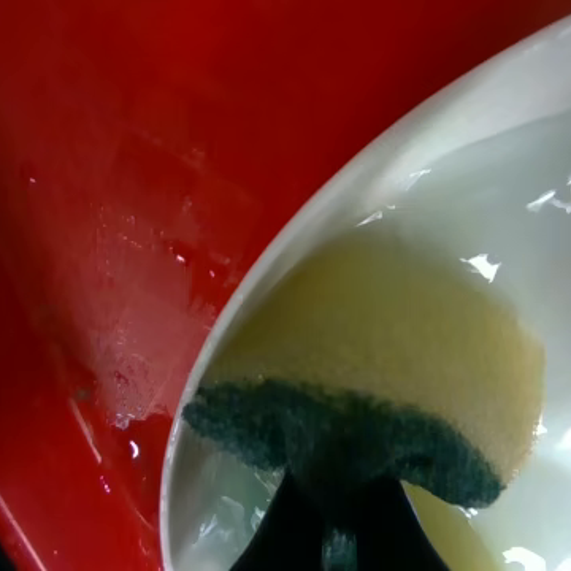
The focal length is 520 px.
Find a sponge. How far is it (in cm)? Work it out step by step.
Location: (370, 383)
Edges: (310, 496), (464, 265)
Size in the image = √((464 − 310)² + (496 − 265)²) = 278 px
Physical size ≈ 4.3 cm
Depth = focal length × physical size ÷ size in the image = 520 × 4.3 ÷ 278 = 8.0 cm
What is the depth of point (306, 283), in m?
0.085
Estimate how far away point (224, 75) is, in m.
0.075
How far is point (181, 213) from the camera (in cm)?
8.1
